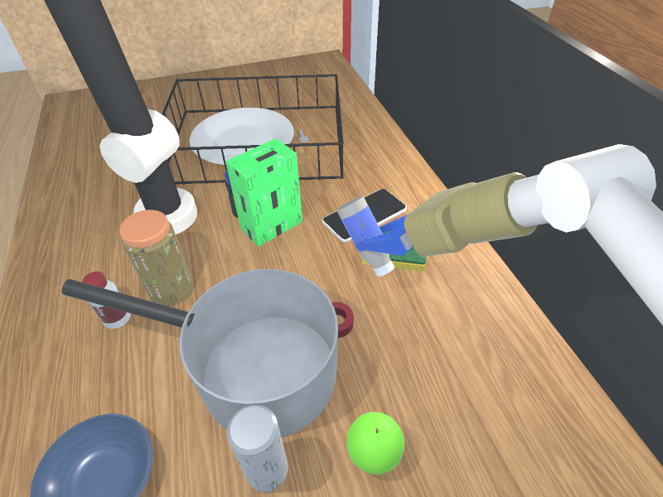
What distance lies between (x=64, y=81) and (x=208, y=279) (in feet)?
2.771

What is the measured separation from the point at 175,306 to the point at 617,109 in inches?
29.13

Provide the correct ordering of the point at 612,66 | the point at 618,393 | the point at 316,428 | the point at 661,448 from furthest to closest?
the point at 618,393 → the point at 661,448 → the point at 612,66 → the point at 316,428

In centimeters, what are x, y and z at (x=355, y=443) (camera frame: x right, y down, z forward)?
(2.8, 23.1, 54.2)

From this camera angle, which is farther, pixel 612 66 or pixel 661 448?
pixel 661 448

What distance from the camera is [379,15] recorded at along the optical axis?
1.384 metres

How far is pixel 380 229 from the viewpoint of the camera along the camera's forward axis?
27.17 inches

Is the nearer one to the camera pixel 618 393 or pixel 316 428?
pixel 316 428

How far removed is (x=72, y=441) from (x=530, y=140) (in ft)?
2.890

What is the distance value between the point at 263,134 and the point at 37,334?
62.3 centimetres

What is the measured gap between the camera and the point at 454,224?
19.81 inches

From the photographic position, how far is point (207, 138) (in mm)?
1069

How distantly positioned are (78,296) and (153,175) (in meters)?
0.267

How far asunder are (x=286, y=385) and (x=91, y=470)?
262 millimetres

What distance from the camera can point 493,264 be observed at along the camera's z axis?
0.802 m

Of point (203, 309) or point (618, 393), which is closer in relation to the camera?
point (203, 309)

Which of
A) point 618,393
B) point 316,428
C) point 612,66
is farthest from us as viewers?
point 618,393

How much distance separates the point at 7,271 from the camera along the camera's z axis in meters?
0.810

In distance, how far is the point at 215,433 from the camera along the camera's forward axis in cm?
60.8

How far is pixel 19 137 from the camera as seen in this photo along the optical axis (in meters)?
2.332

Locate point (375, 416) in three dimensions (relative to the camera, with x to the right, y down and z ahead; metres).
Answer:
(0.053, 0.205, 0.559)

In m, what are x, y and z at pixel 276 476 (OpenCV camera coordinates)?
(-0.064, 0.265, 0.532)

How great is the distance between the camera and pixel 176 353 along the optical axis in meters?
0.691
